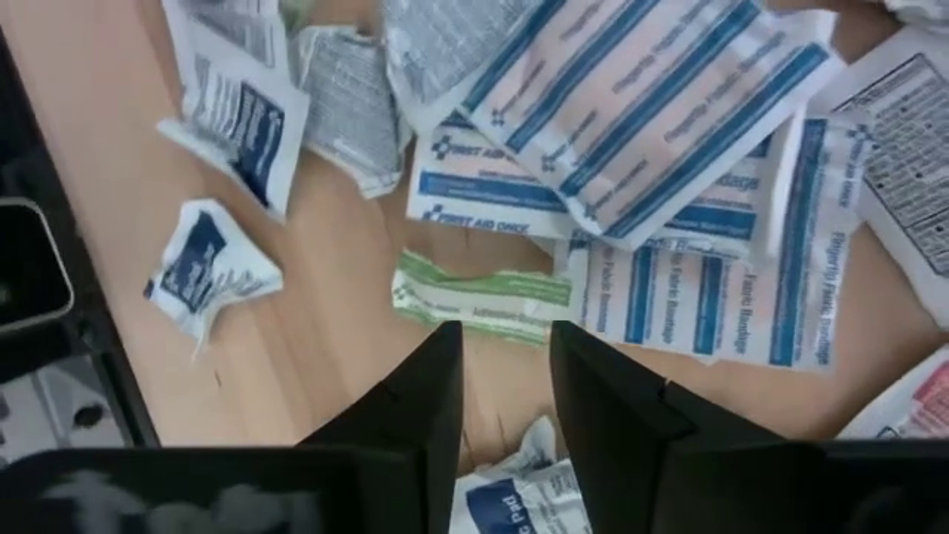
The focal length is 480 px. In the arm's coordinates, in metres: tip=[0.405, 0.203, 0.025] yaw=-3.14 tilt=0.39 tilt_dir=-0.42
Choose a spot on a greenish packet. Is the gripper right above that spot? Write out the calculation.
Greenish packet: at (478, 294)
Where the gripper would land: (540, 320)
Gap right in the image: about -0.018 m
Gap up in the image: about 0.005 m
Image right, in the arm's axes = (cos(yaw), sin(yaw)) = (cos(-3.14), sin(-3.14)) = (-1.000, -0.002)
Image up, in the arm's axes = (-sin(yaw), cos(yaw)) = (0.002, -1.000)
Move = gap right * image right + gap up * image up = -0.018 * (-1.000, -0.002) + 0.005 * (0.002, -1.000) = (0.018, -0.005) m
Target = tip + move = (0.405, 0.203) + (0.018, -0.005) = (0.423, 0.198) m
Distance to move = sqrt(0.018^2 + (-0.005)^2) = 0.019 m
Lined up (within 0.02 m)? 0.019 < 0.02, so yes
